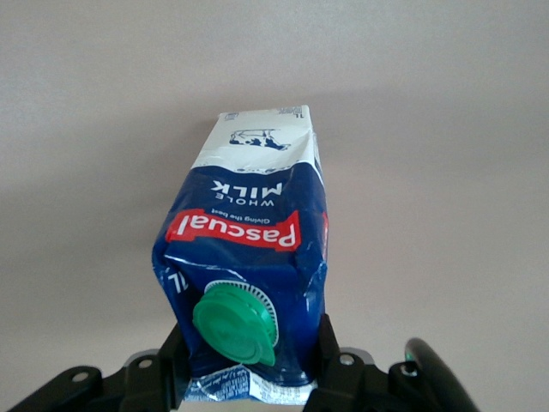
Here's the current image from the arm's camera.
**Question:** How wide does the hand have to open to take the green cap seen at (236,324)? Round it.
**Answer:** 3 cm.

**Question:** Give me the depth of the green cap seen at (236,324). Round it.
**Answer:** 12 cm.

